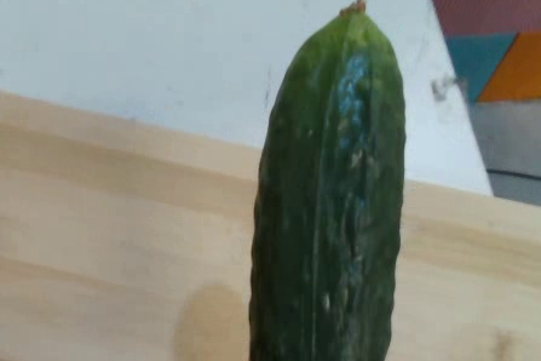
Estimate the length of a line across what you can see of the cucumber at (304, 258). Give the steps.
Real span ≈ 3.2 cm
Edges: (252, 256), (395, 264)
Span in the image = √((395 − 252)² + (264 − 256)²) = 143 px
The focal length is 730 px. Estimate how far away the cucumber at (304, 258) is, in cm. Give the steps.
Depth = focal length × real span / span in the image = 730 × 3.2 / 143 = 16.3 cm
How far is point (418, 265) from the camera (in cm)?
36.2
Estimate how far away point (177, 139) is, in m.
0.40
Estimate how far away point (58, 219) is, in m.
0.37
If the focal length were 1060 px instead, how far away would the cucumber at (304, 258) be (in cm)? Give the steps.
Depth = focal length × real span / span in the image = 1060 × 3.2 / 143 = 23.7 cm
